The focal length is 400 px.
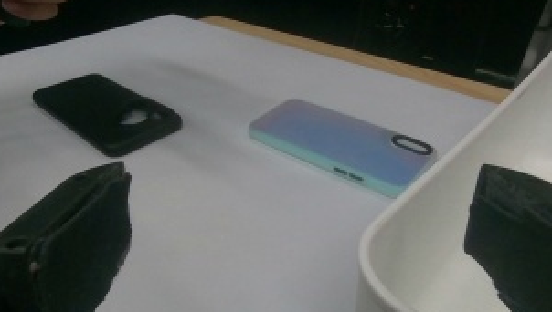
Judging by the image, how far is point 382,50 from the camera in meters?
1.847

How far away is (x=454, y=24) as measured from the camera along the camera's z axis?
175.0 centimetres

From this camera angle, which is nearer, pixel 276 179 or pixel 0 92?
pixel 276 179

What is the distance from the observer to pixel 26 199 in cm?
27.3

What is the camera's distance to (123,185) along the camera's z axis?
93 mm

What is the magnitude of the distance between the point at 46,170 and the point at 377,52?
1.712 meters

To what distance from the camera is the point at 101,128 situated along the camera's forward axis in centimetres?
33.7

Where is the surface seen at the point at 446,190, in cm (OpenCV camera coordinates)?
(7.0, 1.4, 16.7)

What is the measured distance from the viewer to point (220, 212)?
0.267 meters

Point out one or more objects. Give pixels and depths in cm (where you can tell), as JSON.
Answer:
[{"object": "tray", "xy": [529, 126]}, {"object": "phone", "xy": [340, 139], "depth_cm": 32.8}]

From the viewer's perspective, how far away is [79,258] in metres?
0.074

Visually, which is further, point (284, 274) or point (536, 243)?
point (284, 274)

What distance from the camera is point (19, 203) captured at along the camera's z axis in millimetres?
269

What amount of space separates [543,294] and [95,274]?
84 millimetres

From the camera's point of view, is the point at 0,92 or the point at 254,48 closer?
the point at 0,92

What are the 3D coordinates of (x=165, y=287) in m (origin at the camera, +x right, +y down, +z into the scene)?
(-0.061, 0.073, 0.215)

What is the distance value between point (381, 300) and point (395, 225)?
36 millimetres

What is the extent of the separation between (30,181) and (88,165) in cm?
4.3
